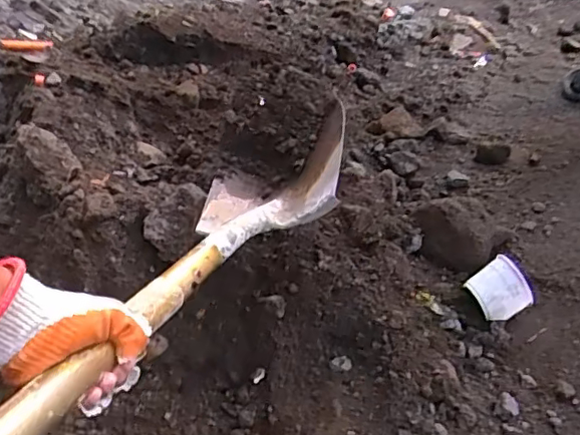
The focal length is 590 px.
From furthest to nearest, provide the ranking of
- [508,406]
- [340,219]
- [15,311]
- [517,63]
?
[517,63]
[340,219]
[508,406]
[15,311]

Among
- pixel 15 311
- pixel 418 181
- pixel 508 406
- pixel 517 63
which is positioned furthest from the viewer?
pixel 517 63

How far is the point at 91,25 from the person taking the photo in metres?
1.522

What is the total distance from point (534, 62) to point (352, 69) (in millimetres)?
477

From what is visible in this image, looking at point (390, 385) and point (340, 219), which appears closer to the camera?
point (390, 385)

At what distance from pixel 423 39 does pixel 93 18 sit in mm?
917

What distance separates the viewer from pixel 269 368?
920 millimetres

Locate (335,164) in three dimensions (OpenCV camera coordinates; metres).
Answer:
(0.061, -0.071, 0.791)

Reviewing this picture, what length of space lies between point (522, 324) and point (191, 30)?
953 millimetres

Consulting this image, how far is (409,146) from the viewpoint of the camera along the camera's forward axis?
1295 millimetres

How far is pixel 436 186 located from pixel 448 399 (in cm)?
52.2

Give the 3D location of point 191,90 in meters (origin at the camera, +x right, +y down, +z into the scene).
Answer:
(-0.211, -0.271, 1.258)

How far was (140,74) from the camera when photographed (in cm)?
127.9

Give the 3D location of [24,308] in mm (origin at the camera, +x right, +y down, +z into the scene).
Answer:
(-192, 66, 426)

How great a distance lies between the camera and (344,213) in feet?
3.309

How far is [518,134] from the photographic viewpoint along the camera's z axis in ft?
4.380

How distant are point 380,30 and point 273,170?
101.3 cm

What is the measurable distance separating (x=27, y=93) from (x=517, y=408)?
102.8 centimetres

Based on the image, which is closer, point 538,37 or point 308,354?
point 308,354

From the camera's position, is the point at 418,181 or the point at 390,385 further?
the point at 418,181

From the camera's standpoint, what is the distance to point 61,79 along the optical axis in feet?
3.753

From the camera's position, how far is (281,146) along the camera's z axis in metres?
0.874

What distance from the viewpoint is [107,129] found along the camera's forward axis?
3.708 ft
